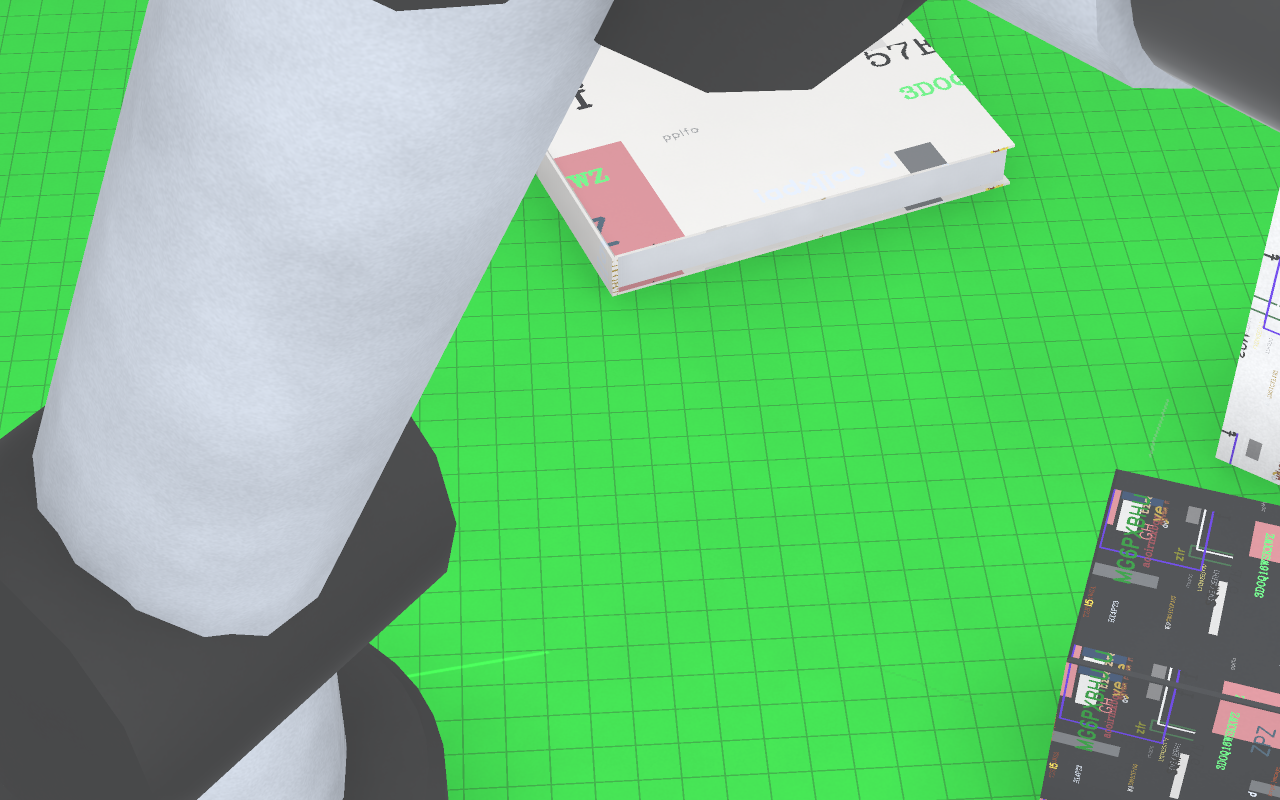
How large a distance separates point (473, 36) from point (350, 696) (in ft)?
0.995

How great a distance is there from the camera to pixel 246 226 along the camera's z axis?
1.204ft

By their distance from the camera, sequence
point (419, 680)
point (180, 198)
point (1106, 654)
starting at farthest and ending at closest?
1. point (419, 680)
2. point (1106, 654)
3. point (180, 198)

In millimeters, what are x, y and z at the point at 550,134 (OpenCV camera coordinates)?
(-13, -40, 366)

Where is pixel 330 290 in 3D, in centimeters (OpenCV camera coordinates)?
(-4.8, -1.7, 37.6)

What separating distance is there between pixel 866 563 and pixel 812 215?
140 mm

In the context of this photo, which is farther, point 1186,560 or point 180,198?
point 1186,560

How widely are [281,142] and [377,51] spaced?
0.028 meters

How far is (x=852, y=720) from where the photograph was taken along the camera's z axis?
0.637 metres

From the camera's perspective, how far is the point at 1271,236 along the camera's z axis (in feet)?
2.115

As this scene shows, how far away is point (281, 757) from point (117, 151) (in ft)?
0.610

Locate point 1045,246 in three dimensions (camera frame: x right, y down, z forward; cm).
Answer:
(12.8, -4.8, 77.2)

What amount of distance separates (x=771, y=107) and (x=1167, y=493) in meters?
0.252

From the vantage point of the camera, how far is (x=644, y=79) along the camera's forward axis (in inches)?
31.74

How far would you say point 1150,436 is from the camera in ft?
2.334

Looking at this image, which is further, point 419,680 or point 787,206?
point 787,206

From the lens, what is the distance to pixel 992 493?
69.5 centimetres

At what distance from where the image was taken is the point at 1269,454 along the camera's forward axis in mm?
691

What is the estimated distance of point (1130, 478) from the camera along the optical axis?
0.593m

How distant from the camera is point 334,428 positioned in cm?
41.8

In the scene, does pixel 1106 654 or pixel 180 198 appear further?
pixel 1106 654

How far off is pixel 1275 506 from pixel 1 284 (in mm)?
395

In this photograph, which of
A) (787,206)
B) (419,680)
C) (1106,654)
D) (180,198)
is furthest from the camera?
(787,206)
